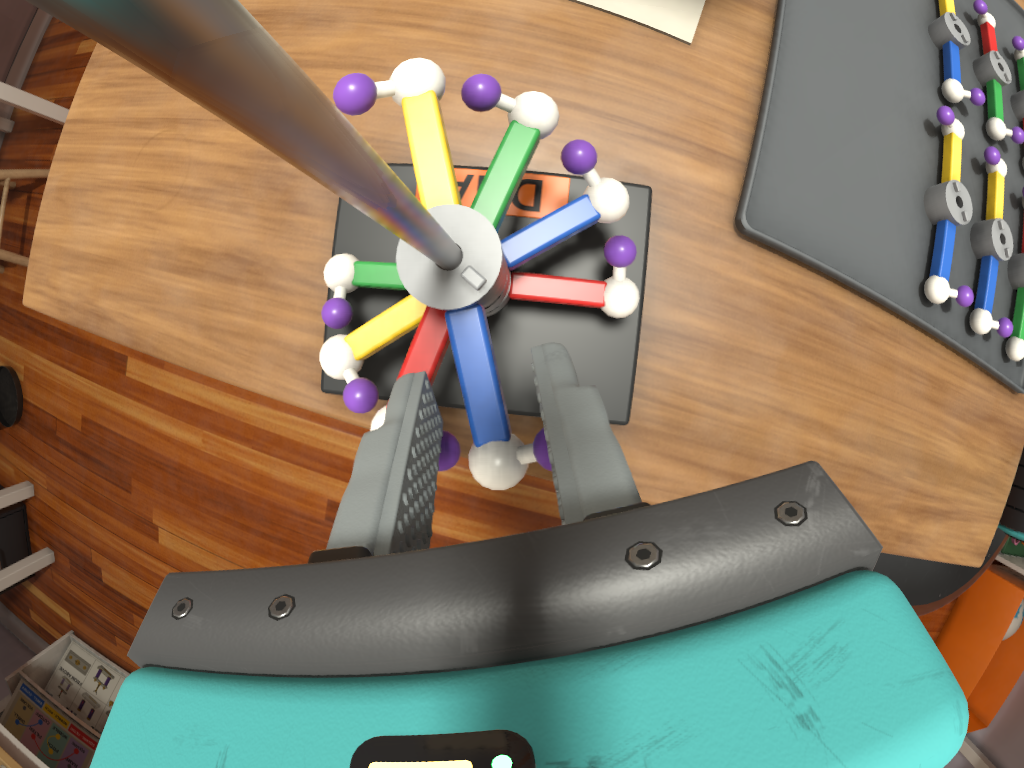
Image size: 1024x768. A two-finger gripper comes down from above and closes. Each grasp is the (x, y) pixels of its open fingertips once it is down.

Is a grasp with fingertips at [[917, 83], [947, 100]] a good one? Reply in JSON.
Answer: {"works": false, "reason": "finger_hits_object"}

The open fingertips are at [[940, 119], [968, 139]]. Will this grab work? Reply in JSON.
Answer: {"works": false, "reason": "misses"}

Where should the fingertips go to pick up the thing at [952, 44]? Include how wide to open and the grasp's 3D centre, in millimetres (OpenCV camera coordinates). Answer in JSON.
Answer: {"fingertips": [[926, 63], [964, 86]], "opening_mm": 47, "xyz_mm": [343, -244, 225]}

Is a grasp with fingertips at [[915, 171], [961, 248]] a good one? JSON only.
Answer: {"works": true}

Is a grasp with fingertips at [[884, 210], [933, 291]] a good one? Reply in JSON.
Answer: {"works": false, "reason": "finger_hits_object"}

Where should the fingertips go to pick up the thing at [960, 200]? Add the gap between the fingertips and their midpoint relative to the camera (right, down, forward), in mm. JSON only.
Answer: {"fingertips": [[916, 225], [966, 235]], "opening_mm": 60, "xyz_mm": [304, -108, 242]}

